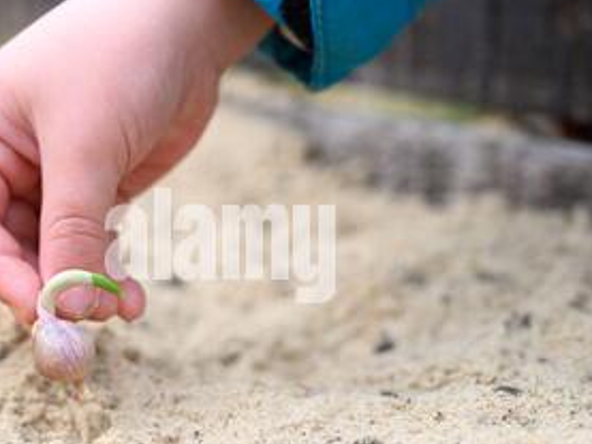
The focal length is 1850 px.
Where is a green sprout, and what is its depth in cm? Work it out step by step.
Pixel: (73, 282)
Opposite edges: (39, 295), (110, 278)
Size in pixels = √((110 - 39)² + (295 - 278)²) = 73 px
Physical size ≈ 2.1 cm
Distance = focal length · physical size / size in pixels = 1850 · 2.1 / 73 = 53.2 cm
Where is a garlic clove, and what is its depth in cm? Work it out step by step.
Pixel: (65, 336)
Opposite edges: (56, 381), (75, 270)
Size in pixels = √((75 - 56)² + (381 - 270)²) = 113 px
Physical size ≈ 3.2 cm
Distance = focal length · physical size / size in pixels = 1850 · 3.2 / 113 = 52.4 cm
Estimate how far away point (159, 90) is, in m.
0.561
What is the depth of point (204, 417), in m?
0.540
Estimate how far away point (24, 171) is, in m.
0.571
